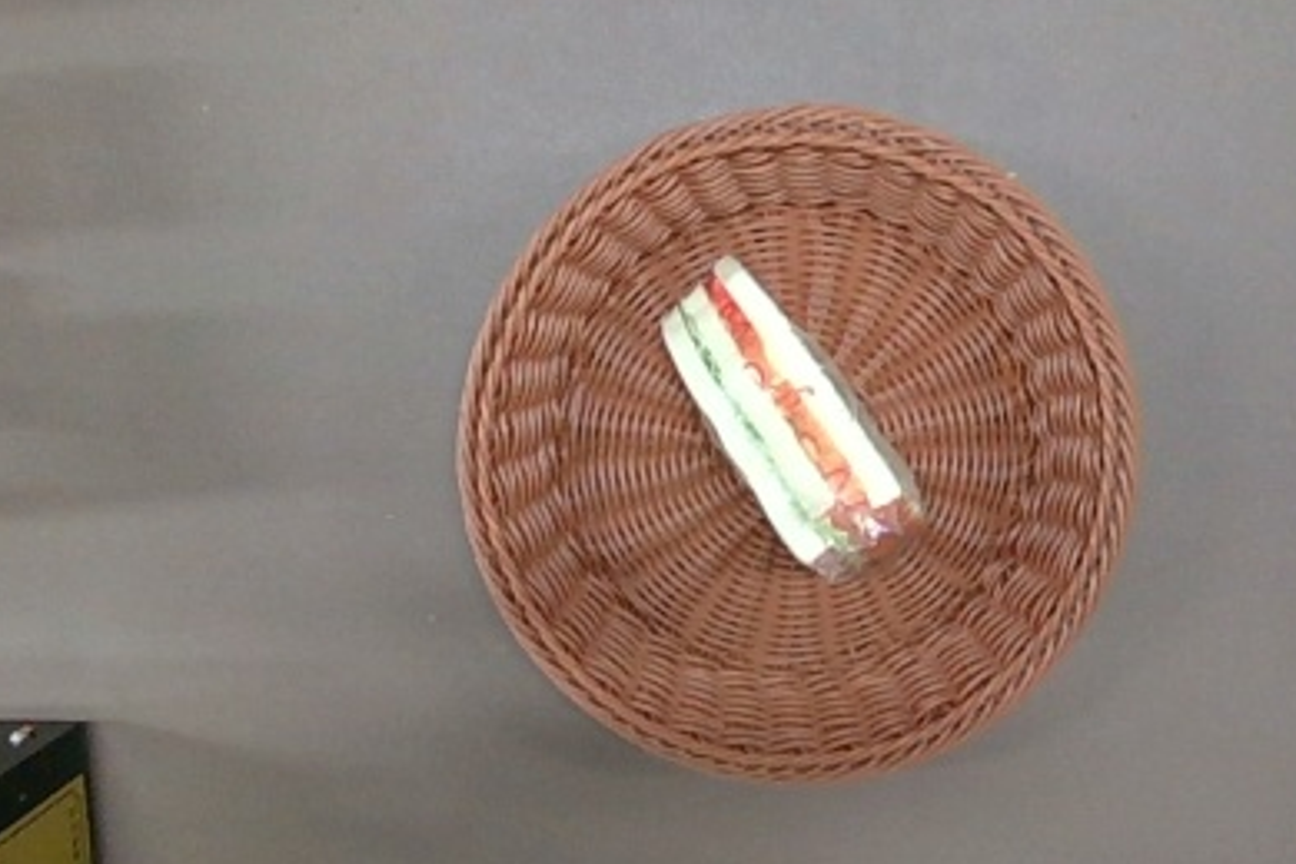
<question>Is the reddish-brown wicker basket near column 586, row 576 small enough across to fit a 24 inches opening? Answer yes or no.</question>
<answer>yes</answer>
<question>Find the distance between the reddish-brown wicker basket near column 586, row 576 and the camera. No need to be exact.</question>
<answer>Maybe 24 inches.</answer>
